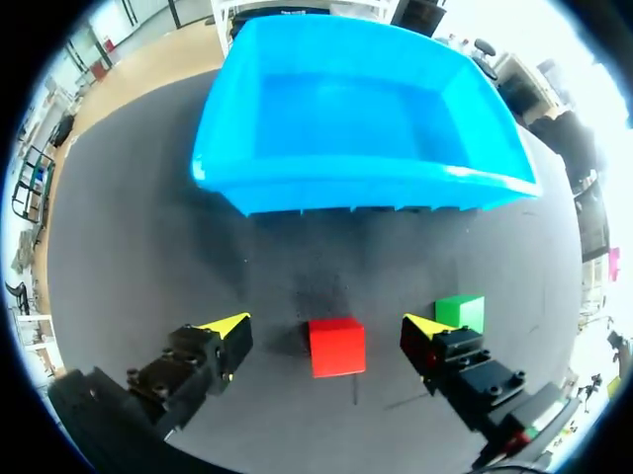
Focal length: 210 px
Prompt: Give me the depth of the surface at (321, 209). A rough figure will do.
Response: approximately 14 cm

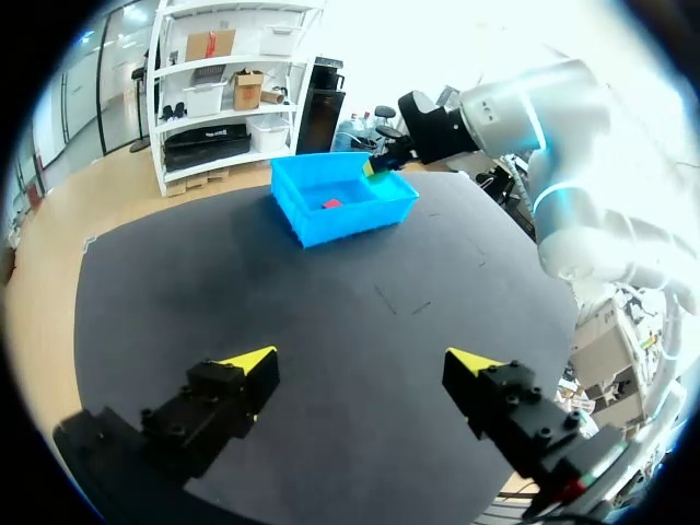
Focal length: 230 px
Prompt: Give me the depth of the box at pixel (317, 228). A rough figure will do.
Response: approximately 32 cm

